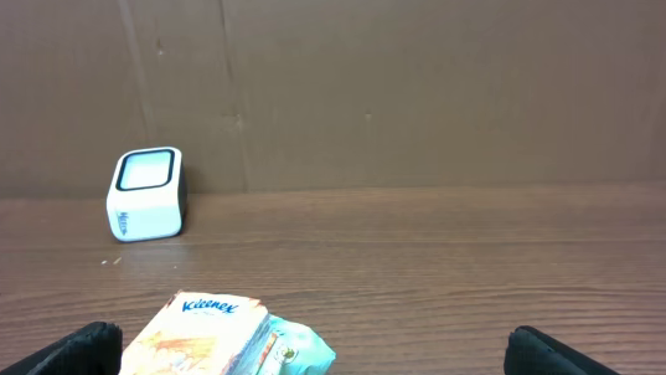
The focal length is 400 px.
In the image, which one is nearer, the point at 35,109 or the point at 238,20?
the point at 238,20

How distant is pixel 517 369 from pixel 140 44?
0.619m

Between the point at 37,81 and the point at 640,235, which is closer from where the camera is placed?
the point at 640,235

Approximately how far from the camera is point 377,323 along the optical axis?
14.14 inches

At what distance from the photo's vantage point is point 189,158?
631 mm

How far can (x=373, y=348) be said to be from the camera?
0.332m

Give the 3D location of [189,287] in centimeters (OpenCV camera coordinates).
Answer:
(-15.3, 10.6, 41.8)

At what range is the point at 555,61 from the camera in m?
0.550

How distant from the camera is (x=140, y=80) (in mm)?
585

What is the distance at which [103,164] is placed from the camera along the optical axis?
0.645 m

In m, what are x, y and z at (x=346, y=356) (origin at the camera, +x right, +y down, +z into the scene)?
(0.011, 0.138, 0.324)

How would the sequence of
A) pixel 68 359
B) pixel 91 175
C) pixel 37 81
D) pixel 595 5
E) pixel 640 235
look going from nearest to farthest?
1. pixel 68 359
2. pixel 640 235
3. pixel 595 5
4. pixel 37 81
5. pixel 91 175

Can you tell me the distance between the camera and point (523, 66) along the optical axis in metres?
0.555

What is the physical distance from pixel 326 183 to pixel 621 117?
0.427 metres

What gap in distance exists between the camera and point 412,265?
43.8 centimetres

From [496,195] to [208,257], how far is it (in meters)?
0.408

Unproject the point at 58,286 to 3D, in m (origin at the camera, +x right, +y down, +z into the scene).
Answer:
(-0.304, 0.109, 0.427)

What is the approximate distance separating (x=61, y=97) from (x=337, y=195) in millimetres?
453

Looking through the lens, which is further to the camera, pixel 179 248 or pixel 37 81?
pixel 37 81

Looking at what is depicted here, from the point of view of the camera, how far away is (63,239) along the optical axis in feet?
1.724

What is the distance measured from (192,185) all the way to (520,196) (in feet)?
1.643

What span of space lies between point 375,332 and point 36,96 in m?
0.620

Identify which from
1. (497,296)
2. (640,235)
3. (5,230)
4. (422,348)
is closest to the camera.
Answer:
(422,348)
